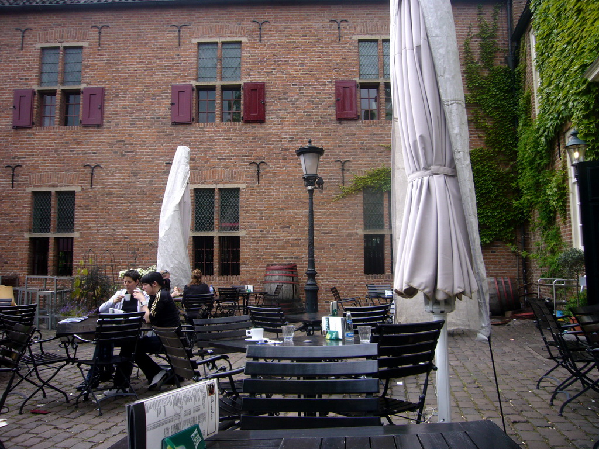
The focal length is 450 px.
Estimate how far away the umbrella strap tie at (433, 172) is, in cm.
289.5
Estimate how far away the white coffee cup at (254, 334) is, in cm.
401.6
